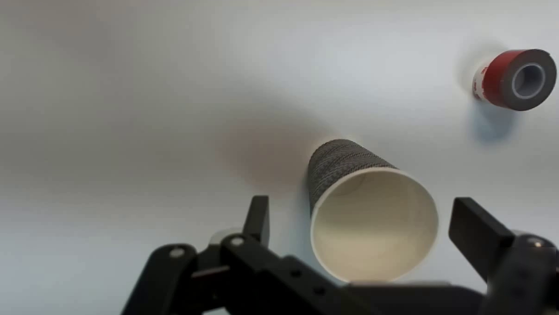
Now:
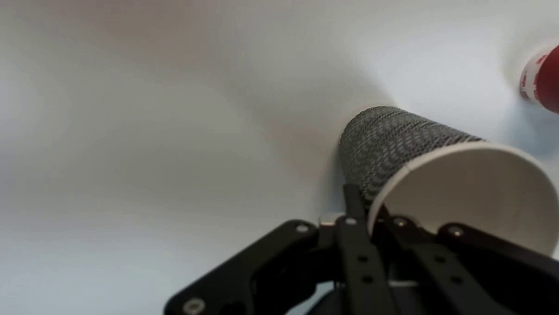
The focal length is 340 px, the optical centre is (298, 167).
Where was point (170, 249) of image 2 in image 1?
hidden
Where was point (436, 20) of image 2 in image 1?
[405, 49]
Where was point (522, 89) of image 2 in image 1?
[475, 92]
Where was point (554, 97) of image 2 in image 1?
[496, 96]
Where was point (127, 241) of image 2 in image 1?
hidden
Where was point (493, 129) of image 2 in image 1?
[458, 124]
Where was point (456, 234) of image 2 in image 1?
on the gripper
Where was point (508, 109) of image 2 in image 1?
[466, 108]
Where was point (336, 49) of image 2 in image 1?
[335, 77]
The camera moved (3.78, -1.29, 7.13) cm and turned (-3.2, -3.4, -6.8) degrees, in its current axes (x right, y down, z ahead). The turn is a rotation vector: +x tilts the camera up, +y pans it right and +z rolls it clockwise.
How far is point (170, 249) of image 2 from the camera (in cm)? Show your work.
Match in image 1: hidden, so can't triangulate
Depth ~ 31.2 cm
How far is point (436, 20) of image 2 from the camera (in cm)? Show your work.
Match in image 1: (405, 49)
Lens distortion: small
With the camera's turn undone = (405, 49) rotated by (3.2, 3.4, 6.8) degrees = (445, 40)
Disparity in y = 40 - 20 = 20 px
Pixels from centre = 40 - 167 = -127 px
Depth = (focal length * move down - pixels from centre * move ahead) / disparity = (340 * (-1.29) - (-127) * 7.13) / 20 = (-438.6 - (-905.51)) / 20 = 466.91 / 20 = 23.3 cm
